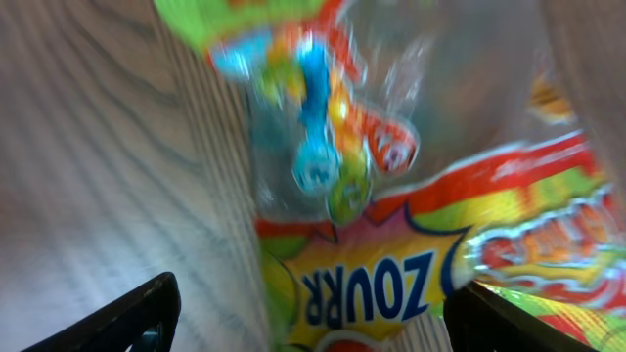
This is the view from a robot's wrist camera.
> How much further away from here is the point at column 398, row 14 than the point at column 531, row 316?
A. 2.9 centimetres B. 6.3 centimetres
B
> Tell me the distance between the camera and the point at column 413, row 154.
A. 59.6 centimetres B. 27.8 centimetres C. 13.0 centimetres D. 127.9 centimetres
C
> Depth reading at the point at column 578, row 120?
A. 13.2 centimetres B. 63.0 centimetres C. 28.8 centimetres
A
